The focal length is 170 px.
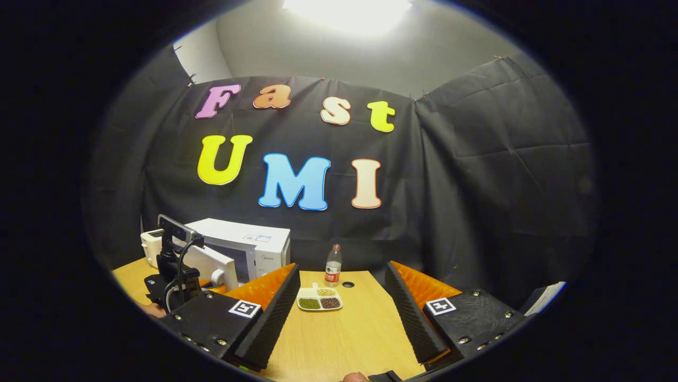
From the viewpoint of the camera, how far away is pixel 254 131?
77.4 cm

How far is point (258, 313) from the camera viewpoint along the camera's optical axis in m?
0.061

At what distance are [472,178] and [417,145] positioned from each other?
16.97 inches

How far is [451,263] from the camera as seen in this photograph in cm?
69.5

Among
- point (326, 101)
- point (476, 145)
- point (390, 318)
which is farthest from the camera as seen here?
point (326, 101)

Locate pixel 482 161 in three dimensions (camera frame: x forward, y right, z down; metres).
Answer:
(0.596, 0.686, -0.181)

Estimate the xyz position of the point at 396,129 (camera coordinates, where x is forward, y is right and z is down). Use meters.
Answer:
(0.979, 0.356, -0.472)

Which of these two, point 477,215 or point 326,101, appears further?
point 326,101

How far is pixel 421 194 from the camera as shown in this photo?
0.914 m

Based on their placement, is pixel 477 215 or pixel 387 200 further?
pixel 387 200

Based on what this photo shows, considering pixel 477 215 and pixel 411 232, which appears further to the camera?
pixel 411 232

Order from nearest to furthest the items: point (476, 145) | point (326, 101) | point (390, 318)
point (390, 318)
point (476, 145)
point (326, 101)

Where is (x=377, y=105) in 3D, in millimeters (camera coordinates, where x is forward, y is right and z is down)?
(968, 245, -668)

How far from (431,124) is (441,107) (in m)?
0.159

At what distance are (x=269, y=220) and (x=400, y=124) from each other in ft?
3.352

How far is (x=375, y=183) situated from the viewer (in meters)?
0.914

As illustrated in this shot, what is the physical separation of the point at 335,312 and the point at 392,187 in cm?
76.6

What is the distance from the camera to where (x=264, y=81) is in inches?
31.62

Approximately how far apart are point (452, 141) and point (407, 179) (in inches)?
14.67

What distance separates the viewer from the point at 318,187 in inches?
33.09

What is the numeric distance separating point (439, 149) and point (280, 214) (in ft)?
3.194

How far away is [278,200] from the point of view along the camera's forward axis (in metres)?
0.787

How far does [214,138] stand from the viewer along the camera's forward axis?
703mm
